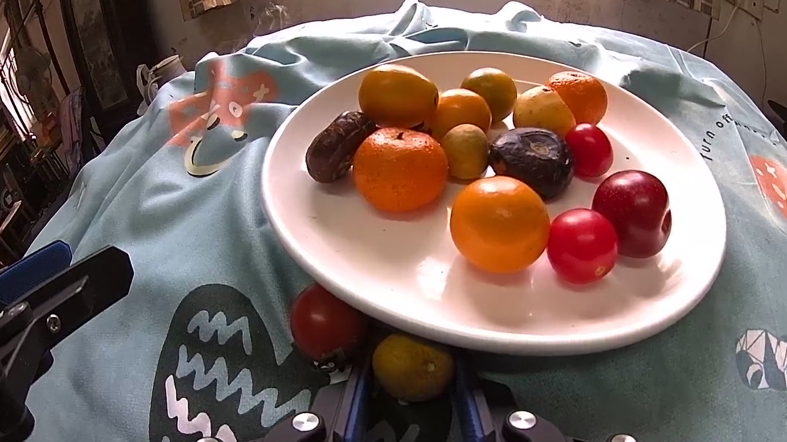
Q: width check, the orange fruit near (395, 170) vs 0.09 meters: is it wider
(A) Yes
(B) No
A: B
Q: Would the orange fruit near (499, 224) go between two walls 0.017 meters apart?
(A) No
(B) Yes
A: A
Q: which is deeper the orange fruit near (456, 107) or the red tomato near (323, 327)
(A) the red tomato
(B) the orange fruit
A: B
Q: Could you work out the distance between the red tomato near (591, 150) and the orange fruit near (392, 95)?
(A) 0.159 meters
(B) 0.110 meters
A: B
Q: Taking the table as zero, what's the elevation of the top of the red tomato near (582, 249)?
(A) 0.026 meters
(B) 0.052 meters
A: A
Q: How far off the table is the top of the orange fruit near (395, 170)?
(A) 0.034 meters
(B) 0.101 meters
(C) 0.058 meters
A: A
